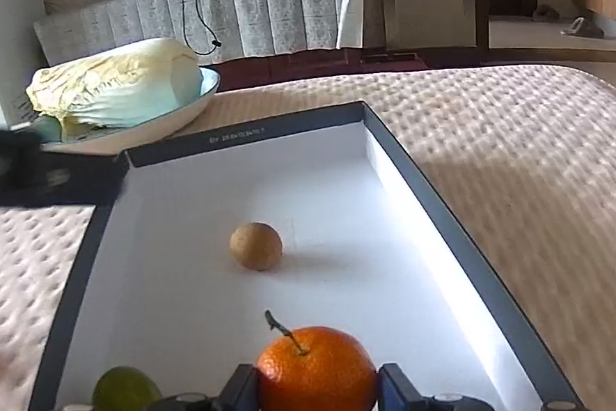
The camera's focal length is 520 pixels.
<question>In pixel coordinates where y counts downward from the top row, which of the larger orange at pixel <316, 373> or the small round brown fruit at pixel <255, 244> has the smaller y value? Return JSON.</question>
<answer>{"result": "the small round brown fruit"}</answer>
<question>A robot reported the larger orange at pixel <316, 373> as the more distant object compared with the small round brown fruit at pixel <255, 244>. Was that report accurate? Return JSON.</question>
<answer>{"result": "no"}</answer>
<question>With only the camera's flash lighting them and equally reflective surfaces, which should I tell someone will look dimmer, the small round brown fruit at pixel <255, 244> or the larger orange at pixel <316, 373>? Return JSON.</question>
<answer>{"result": "the small round brown fruit"}</answer>
